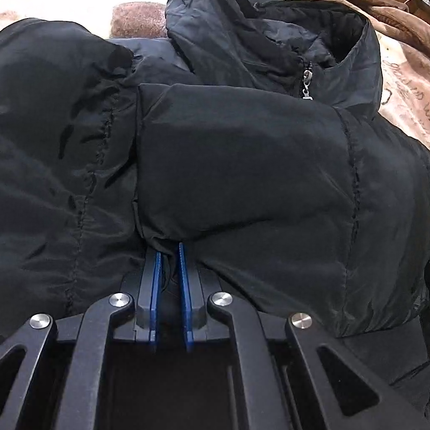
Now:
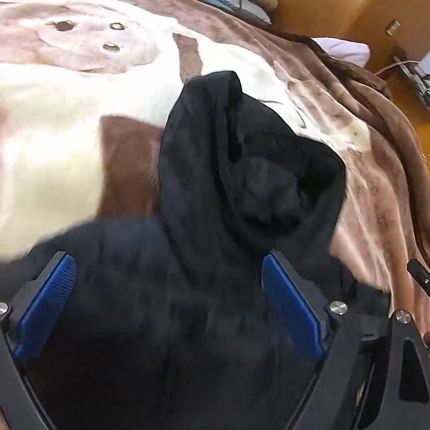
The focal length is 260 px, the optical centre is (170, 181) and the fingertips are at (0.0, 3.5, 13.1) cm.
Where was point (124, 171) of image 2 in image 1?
[135, 23]
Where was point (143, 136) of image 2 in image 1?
[153, 8]
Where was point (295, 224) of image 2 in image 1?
[330, 66]
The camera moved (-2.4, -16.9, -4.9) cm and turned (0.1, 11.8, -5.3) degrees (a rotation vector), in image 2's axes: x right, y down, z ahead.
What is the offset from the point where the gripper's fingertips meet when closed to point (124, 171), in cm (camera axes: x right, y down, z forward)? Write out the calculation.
Same point in image 1: (135, 23)
Lens distortion: too large to triangulate
Depth by eye ≈ 28.6 cm
Right of the camera = (x − centre x) × depth ÷ focal length = (124 − 170) × 28.6 ÷ 260 = -5.1 cm
Down from the camera = (y − centre y) × depth ÷ focal length = (171 − 181) × 28.6 ÷ 260 = -1.1 cm
Offset = (right, down, depth) − fingertips = (-5.1, -1.1, 28.6) − (0.0, 3.5, 13.1) = (-5.1, -4.6, 15.5) cm
Would closing now pinch that exact spot? no
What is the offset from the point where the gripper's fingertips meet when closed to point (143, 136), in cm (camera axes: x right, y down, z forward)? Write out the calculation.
Same point in image 1: (153, 8)
Lens distortion: too large to triangulate
Depth by eye ≈ 32.2 cm
Right of the camera = (x − centre x) × depth ÷ focal length = (143 − 170) × 32.2 ÷ 260 = -3.3 cm
Down from the camera = (y − centre y) × depth ÷ focal length = (136 − 181) × 32.2 ÷ 260 = -5.6 cm
Offset = (right, down, depth) − fingertips = (-3.3, -5.6, 32.2) − (0.0, 3.5, 13.1) = (-3.3, -9.1, 19.1) cm
Would closing now pinch that exact spot? no
